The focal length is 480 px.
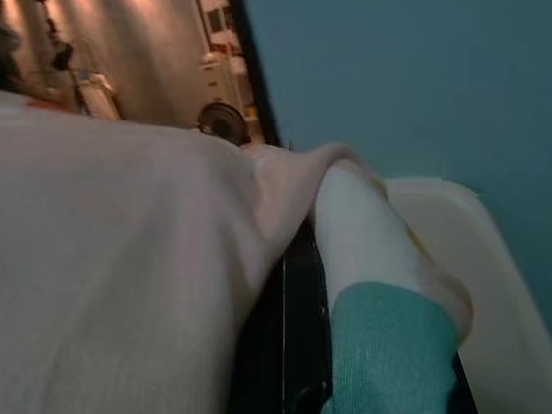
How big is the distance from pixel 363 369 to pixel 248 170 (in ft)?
0.173

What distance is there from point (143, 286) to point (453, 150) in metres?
0.478

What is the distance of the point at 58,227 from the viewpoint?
8.1 cm

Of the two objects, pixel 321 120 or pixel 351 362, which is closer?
pixel 351 362

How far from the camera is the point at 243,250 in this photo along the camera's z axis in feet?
0.264

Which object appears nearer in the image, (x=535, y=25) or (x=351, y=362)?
(x=351, y=362)

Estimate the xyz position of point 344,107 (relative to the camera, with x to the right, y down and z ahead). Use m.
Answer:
(0.076, -0.110, 0.526)

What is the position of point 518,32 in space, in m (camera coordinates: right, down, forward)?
(0.226, -0.163, 0.434)

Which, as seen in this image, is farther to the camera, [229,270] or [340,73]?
[340,73]

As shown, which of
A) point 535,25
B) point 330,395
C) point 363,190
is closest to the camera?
point 330,395

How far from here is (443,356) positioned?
0.064 metres

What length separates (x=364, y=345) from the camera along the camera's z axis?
64mm

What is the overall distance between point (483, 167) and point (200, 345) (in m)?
0.486

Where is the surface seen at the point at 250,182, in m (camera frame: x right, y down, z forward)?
(-0.005, -0.005, 0.100)

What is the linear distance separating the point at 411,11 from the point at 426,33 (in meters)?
0.027

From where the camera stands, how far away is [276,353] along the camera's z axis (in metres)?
0.065

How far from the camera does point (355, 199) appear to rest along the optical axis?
0.284ft

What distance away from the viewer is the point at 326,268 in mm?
76

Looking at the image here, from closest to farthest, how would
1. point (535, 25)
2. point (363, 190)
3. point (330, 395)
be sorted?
1. point (330, 395)
2. point (363, 190)
3. point (535, 25)

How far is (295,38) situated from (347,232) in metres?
0.474

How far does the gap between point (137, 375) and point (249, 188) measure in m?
0.044

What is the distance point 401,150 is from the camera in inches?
20.47

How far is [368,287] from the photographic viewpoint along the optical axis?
69 mm
